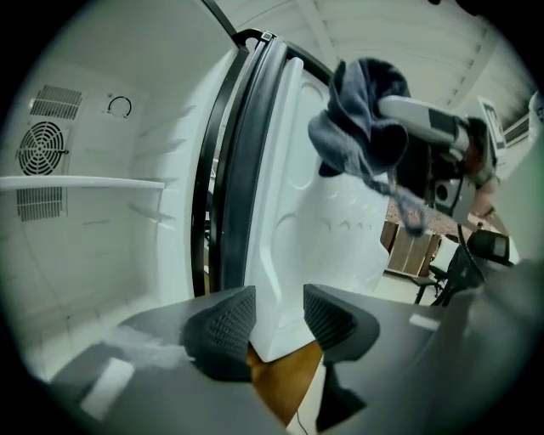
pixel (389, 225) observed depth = 2275 millimeters.
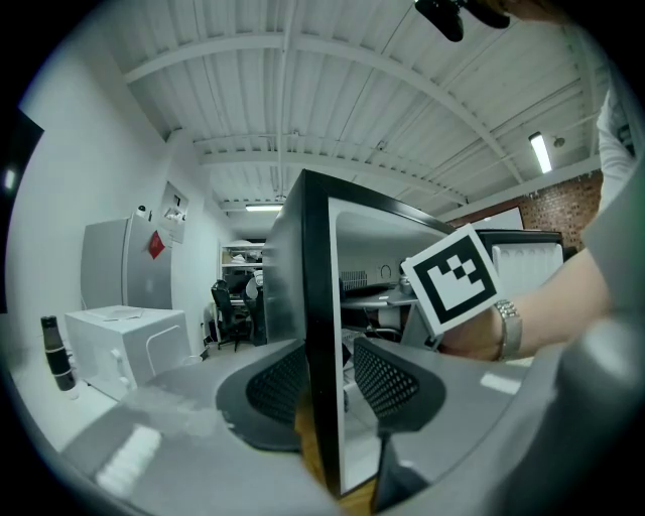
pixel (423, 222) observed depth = 190 millimeters.
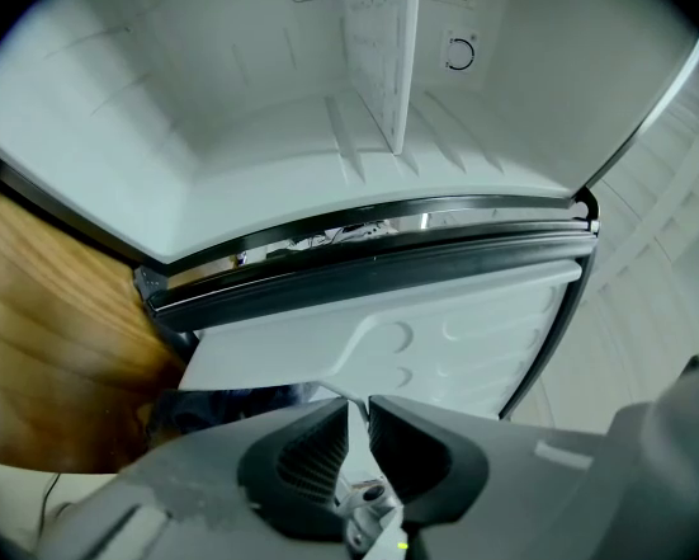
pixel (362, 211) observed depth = 137 millimeters.
